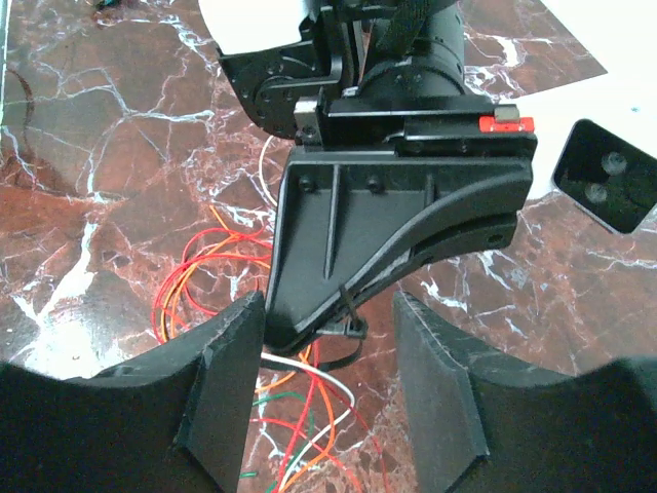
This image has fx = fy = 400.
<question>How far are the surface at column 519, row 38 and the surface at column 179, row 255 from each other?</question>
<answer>52.2 cm</answer>
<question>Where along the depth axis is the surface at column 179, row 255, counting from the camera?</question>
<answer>32.0 cm</answer>
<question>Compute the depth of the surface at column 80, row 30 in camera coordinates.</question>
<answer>44.3 cm</answer>
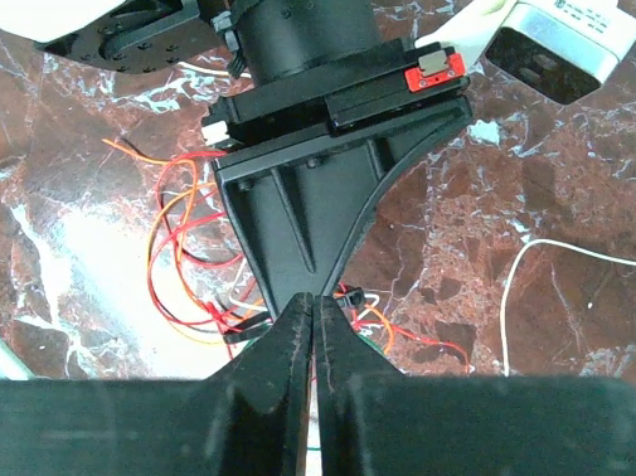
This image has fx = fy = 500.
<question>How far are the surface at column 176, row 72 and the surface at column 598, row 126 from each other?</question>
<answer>26.2 cm</answer>
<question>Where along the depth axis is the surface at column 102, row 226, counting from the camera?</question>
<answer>32.1 cm</answer>
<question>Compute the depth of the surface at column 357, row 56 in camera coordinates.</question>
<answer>17.2 cm</answer>
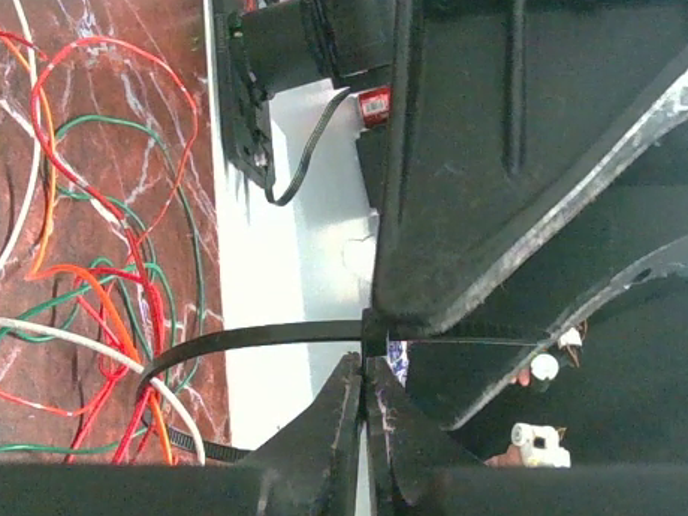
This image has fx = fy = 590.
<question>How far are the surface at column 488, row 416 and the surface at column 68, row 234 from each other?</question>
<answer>68.9 cm</answer>
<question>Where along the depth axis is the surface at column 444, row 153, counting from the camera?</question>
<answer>10.2 cm</answer>
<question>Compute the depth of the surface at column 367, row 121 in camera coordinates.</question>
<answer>88.3 cm</answer>
